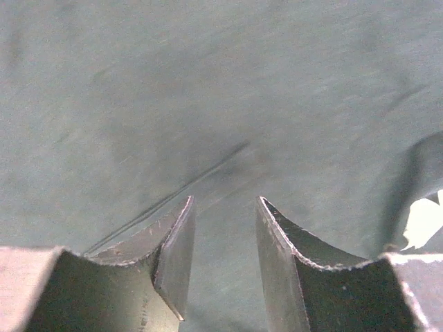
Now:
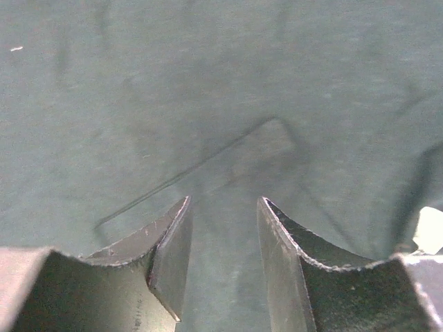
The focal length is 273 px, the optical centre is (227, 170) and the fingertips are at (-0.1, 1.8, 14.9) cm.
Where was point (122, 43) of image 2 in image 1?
[89, 30]
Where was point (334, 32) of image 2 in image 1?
[330, 22]
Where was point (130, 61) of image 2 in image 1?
[100, 51]
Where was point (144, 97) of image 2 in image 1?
[117, 94]
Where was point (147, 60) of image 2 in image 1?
[120, 50]
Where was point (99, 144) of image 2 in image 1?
[67, 148]
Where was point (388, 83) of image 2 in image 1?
[382, 75]
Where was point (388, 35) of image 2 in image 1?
[384, 25]
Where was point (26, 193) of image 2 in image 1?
out of view
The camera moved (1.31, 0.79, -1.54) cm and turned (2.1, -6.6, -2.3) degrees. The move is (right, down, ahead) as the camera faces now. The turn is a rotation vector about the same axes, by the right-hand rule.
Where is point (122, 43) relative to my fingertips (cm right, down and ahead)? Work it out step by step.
In image 1: (89, 30)
Lens distortion: small
With the camera's turn undone = (89, 30) rotated by (-2.1, 6.6, 2.3) degrees = (134, 44)
Disparity in x = 134 − 122 = 12 px
Pixels from centre = 134 − 227 = -93 px
Depth = (focal length × move right − pixels from centre × move ahead) ÷ disparity = (273 × 1.31 − (-93) × (-1.54)) ÷ 12 = (357.63 − 143.22) ÷ 12 = 214.41 ÷ 12 = 17.9 cm
Right of the camera = (x − centre x) × depth ÷ focal length = (122 − 227) × 17.9 ÷ 273 = -6.9 cm
Down from the camera = (y − centre y) × depth ÷ focal length = (43 − 170) × 17.9 ÷ 273 = -8.3 cm
From the fingertips = (right, down, depth) − fingertips = (-6.9, -8.3, 17.9) − (-0.1, 1.8, 14.9) = (-6.8, -10.1, 3.0) cm
Is that point where the fingertips would close? no
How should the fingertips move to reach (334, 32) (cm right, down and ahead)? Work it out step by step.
In image 1: (330, 22)
Lens distortion: small
With the camera's turn undone = (330, 22) rotated by (-2.1, 6.6, 2.3) degrees = (371, 32)
Disparity in x = 371 − 334 = 37 px
Pixels from centre = 371 − 227 = 144 px
Depth = (focal length × move right − pixels from centre × move ahead) ÷ disparity = (273 × 1.31 − 144 × (-1.54)) ÷ 37 = (357.63 − (-221.76)) ÷ 37 = 579.39 ÷ 37 = 15.7 cm
Right of the camera ≈ 6.3 cm
Down from the camera ≈ -8.1 cm
From the fingertips = (right, down, depth) − fingertips = (6.3, -8.1, 15.7) − (-0.1, 1.8, 14.9) = (6.4, -9.9, 0.8) cm
Is that point where the fingertips would close? no
